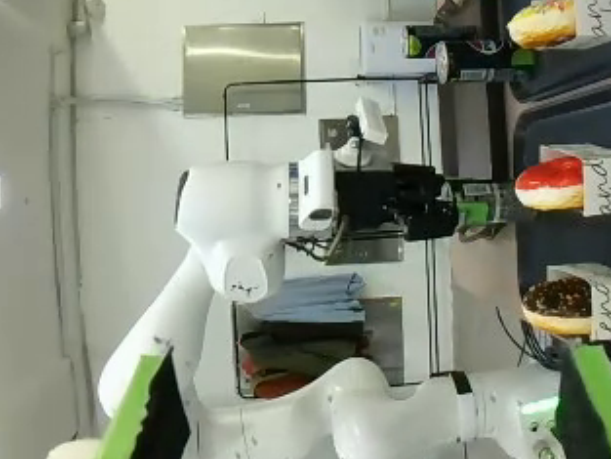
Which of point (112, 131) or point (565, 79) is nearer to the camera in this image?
point (565, 79)

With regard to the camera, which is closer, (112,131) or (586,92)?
(586,92)

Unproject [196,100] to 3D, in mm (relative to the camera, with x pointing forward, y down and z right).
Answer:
(4445, -812, -701)

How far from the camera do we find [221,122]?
4.45 meters

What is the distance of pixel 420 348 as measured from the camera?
15.110 feet

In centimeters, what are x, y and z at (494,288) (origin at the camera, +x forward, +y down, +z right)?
(101.0, 8.8, 27.4)

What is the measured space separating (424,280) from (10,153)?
2.65 meters

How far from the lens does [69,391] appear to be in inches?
161.14

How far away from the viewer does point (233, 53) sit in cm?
443.3

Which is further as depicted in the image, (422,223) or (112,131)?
(112,131)

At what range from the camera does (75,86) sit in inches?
174.62

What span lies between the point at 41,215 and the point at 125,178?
711mm

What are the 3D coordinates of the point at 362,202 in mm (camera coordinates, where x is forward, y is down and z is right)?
(699, -27, 55)

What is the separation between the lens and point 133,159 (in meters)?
4.46

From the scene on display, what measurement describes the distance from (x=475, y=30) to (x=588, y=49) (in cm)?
26.6

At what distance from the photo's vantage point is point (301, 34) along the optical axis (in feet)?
14.54

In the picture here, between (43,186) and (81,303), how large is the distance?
2.998 feet

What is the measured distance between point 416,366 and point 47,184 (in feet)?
8.51

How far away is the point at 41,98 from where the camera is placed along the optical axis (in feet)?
12.84

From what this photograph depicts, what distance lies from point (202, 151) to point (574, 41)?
157.01 inches

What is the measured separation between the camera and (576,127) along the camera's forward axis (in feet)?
2.17
